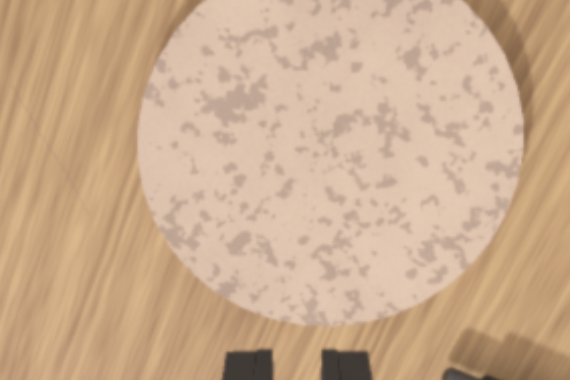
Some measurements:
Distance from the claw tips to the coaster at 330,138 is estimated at 8.3 centimetres.
